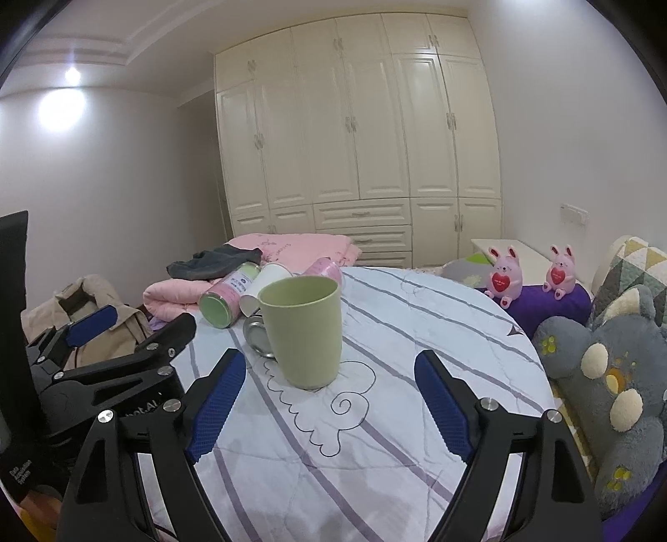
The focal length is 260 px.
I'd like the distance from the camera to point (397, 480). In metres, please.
approx. 0.145 m
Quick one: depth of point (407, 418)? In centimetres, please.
approx. 20.0 cm
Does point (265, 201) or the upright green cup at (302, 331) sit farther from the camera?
point (265, 201)
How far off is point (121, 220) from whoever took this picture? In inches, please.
approx. 78.7 in
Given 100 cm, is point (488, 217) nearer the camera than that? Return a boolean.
false
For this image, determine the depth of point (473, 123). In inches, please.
approx. 58.8 in
